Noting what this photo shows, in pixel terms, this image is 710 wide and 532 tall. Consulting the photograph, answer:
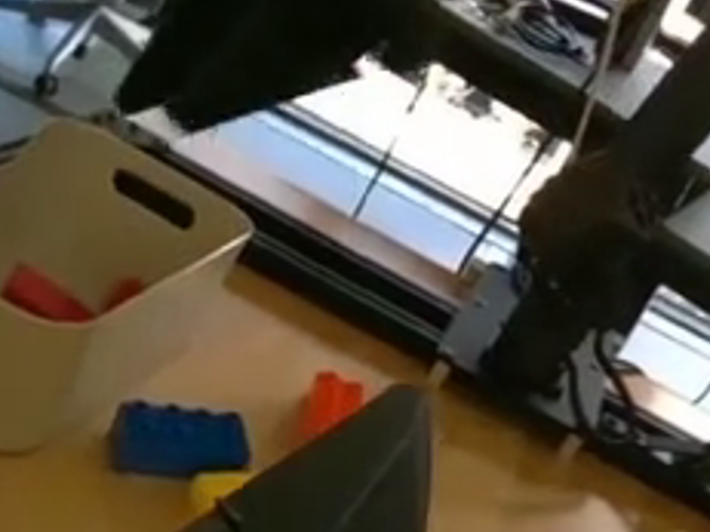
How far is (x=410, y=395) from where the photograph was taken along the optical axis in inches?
4.03

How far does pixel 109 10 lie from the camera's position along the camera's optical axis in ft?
11.13

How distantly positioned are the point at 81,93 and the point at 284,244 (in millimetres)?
2661

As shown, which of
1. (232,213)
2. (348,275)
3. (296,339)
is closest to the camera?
(232,213)

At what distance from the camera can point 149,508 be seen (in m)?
0.50

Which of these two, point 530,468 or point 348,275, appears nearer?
point 530,468

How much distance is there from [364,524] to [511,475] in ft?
1.94

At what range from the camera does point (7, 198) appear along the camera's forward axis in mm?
615

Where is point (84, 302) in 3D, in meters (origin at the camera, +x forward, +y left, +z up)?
(0.624, 0.157, -0.022)

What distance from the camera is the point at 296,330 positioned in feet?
2.29

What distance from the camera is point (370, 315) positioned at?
0.74m

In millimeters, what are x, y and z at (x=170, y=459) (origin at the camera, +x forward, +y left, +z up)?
(517, 89, -96)

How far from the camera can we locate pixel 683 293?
106.6 centimetres

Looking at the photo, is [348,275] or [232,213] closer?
[232,213]

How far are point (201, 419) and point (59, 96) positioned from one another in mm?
2835

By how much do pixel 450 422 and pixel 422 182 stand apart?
2687mm

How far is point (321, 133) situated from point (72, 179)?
2.80 metres

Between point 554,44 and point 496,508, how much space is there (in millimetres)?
774

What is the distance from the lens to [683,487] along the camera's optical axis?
70.1 cm

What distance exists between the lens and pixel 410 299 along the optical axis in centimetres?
77.0

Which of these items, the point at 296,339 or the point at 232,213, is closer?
the point at 232,213

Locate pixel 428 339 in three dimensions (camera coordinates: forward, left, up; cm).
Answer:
(72.9, -5.6, -5.4)

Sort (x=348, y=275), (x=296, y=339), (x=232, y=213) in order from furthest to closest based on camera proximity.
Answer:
(x=348, y=275) → (x=296, y=339) → (x=232, y=213)
